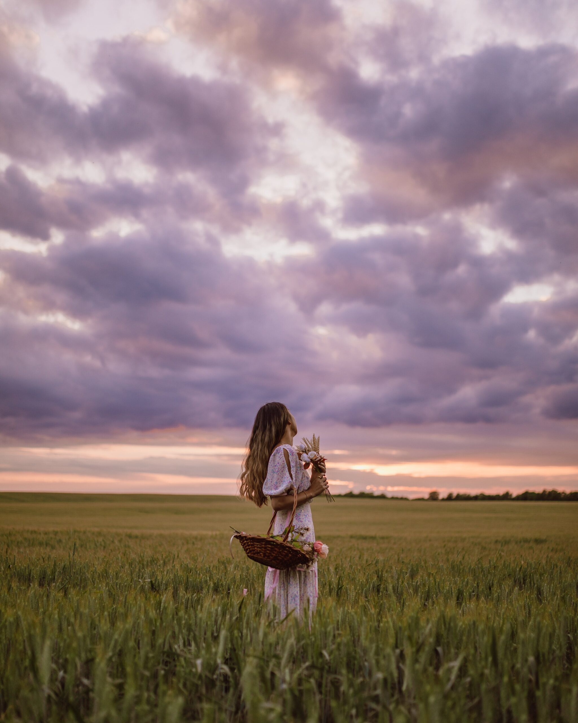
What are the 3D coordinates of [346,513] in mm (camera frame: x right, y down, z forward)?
(3830, 10153, 36375)

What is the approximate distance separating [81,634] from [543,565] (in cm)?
959

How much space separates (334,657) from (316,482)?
1667mm

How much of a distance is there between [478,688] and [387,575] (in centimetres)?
524

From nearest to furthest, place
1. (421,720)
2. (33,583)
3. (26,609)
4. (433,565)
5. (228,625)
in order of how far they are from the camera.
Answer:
1. (421,720)
2. (228,625)
3. (26,609)
4. (33,583)
5. (433,565)

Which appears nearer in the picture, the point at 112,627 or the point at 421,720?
the point at 421,720

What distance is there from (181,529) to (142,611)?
19310mm

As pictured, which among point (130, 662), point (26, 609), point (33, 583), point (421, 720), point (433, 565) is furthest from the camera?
point (433, 565)

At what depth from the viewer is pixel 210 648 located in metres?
3.10

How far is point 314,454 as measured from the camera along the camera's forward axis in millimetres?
4512

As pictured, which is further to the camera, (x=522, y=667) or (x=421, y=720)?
(x=522, y=667)

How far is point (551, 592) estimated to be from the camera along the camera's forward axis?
281 inches

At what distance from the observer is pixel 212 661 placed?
2918 mm

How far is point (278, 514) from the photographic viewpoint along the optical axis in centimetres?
504

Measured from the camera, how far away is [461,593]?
6738mm

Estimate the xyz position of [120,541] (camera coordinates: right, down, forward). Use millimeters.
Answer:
(-4561, 4883, 14805)

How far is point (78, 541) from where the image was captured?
13.9 metres

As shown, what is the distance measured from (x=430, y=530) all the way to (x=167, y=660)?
21245 mm

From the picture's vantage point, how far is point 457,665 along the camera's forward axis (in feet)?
8.86

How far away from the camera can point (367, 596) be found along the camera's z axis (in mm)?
6434

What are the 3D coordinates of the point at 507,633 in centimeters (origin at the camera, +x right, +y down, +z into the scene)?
(129, 161, 323)

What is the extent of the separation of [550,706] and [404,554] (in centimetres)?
1079
